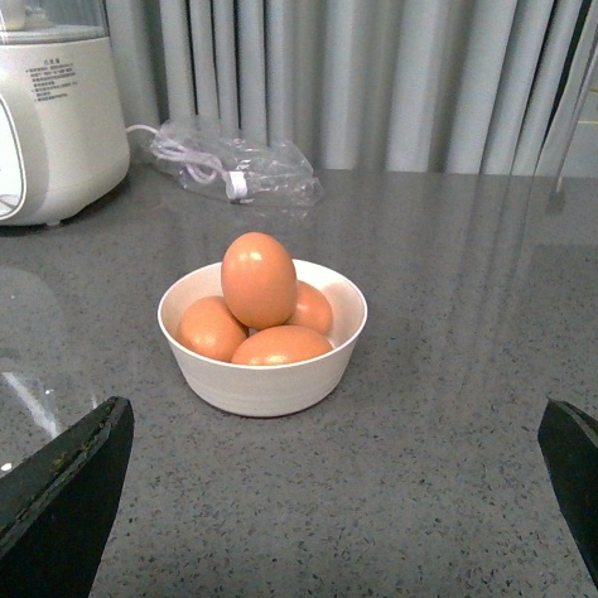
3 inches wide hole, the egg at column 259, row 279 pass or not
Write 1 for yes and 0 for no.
1

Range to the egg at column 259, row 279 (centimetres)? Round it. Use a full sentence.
Along the camera's viewing axis, the egg at column 259, row 279 is 26 centimetres out.

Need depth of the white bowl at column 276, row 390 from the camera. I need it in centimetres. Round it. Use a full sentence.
The distance from the camera to the white bowl at column 276, row 390 is 25 centimetres.

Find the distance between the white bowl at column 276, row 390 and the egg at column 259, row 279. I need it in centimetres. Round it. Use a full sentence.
A straight line from the white bowl at column 276, row 390 to the egg at column 259, row 279 would be 6 centimetres long.

